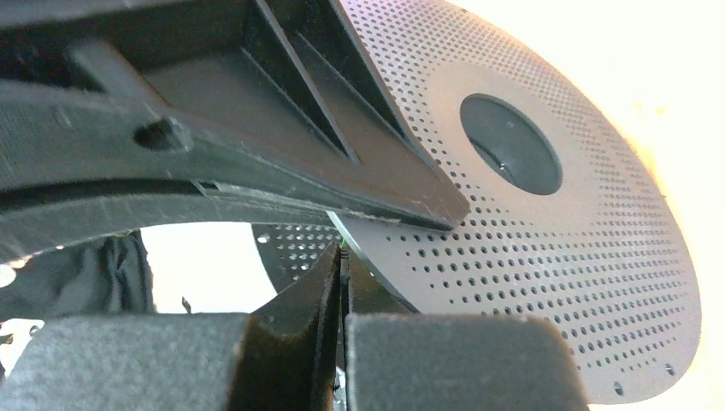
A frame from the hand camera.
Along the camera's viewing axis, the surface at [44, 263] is 95 cm out.
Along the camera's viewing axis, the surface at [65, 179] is 7 cm out.
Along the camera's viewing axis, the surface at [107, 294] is 98 cm out.
